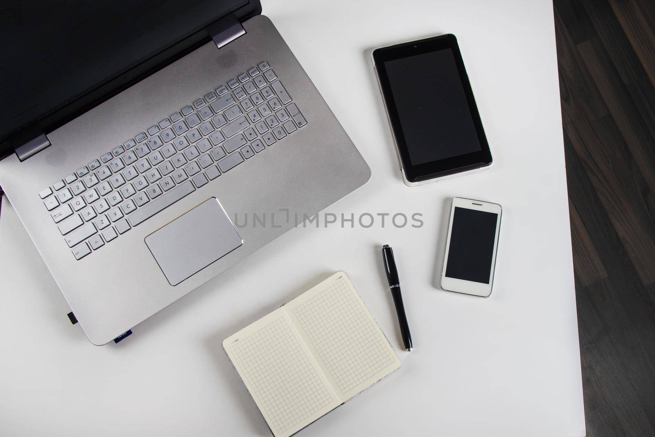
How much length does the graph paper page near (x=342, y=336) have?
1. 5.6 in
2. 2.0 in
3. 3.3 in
1
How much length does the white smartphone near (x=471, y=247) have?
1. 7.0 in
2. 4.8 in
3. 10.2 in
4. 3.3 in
2
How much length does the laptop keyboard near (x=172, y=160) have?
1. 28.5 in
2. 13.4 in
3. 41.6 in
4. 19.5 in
2
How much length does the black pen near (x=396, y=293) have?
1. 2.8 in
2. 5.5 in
2
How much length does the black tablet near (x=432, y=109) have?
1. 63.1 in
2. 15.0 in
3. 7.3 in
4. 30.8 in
3
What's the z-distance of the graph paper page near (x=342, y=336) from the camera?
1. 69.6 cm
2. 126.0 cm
1
